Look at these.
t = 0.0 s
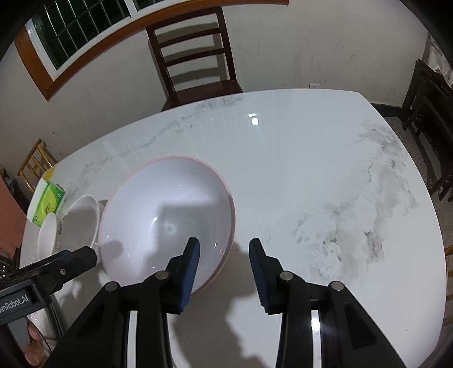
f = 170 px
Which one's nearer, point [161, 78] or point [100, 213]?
Point [100, 213]
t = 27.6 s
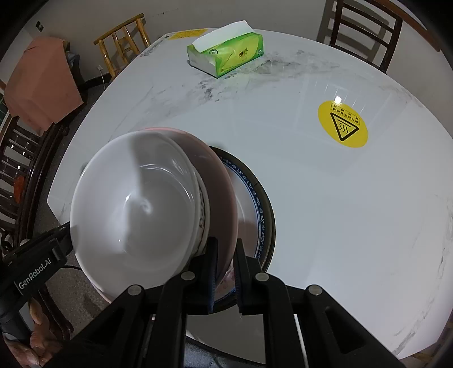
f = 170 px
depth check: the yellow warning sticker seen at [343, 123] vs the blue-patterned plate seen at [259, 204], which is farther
The yellow warning sticker
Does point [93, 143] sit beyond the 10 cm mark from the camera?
Yep
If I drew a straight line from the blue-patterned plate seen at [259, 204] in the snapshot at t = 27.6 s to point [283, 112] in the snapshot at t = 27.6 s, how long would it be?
15.7 cm
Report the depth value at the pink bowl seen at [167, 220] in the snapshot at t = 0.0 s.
21.8 cm
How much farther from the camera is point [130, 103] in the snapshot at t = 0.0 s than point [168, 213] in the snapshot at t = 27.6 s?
68.1 cm
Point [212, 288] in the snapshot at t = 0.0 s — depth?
18.4 cm
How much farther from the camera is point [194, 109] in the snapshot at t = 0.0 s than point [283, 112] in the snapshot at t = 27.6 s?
13.0 cm
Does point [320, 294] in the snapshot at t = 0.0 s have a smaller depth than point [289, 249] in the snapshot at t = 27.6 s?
Yep
